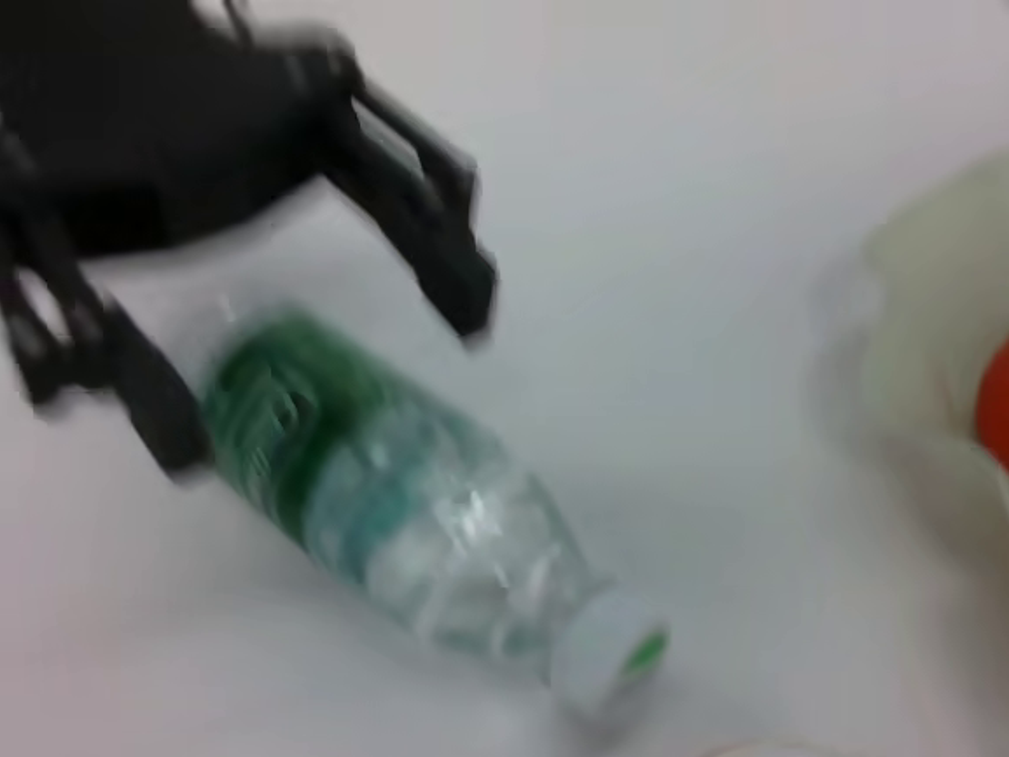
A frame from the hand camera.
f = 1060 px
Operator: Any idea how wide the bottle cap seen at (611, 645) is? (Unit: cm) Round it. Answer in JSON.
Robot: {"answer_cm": 3}
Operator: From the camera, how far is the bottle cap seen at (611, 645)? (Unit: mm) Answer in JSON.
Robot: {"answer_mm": 265}
